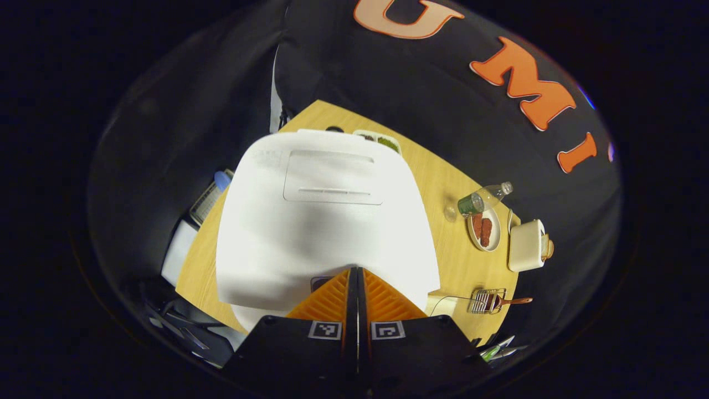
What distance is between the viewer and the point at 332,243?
5.84 inches

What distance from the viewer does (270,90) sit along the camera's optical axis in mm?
680

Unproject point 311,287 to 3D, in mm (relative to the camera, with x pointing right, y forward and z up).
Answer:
(-34, 124, -79)

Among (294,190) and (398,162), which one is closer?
(294,190)

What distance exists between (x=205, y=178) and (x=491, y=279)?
1449mm

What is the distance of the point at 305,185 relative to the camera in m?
0.168

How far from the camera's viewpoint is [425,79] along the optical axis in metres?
0.388

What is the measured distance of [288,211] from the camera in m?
0.152

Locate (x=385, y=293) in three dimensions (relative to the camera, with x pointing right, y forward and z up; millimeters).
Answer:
(20, 97, -67)

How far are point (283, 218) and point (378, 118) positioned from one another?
64.2cm

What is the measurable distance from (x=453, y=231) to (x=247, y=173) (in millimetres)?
515

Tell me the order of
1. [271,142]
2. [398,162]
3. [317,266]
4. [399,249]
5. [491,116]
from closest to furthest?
[317,266] < [399,249] < [271,142] < [398,162] < [491,116]

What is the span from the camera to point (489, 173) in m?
0.561

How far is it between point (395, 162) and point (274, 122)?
1.070 metres

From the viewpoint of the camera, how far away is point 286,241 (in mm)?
138

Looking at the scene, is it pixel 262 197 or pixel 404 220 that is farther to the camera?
pixel 404 220

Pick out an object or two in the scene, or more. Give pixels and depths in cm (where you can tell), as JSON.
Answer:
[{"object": "toaster", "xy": [527, 245]}, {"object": "rice cooker", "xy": [324, 221], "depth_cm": 15.6}, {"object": "wooden table", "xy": [448, 178], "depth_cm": 54.9}, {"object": "chopstick holder", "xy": [486, 301]}]

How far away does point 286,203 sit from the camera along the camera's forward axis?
15.4 centimetres
